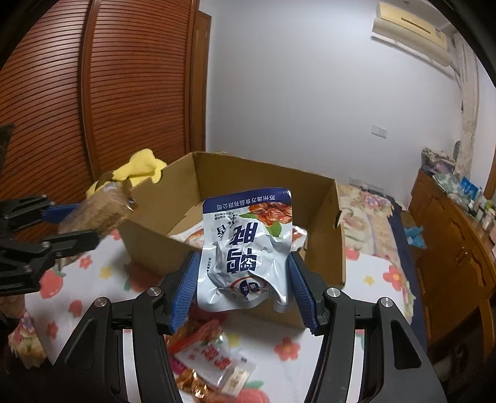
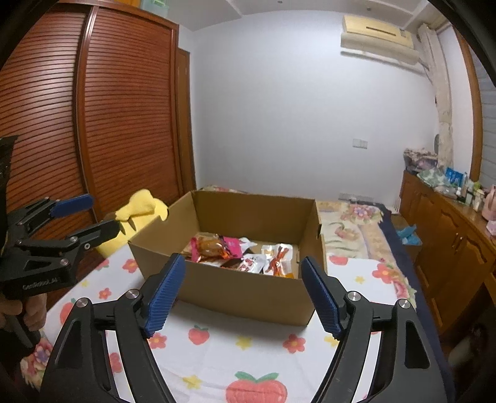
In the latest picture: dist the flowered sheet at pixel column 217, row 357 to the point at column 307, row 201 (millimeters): 344
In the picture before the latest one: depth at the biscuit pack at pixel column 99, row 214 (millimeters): 117
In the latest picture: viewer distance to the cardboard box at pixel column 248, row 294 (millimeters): 237
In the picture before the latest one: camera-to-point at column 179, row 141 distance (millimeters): 1172
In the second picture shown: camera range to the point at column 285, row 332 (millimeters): 244
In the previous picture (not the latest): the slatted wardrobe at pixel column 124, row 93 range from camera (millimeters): 669
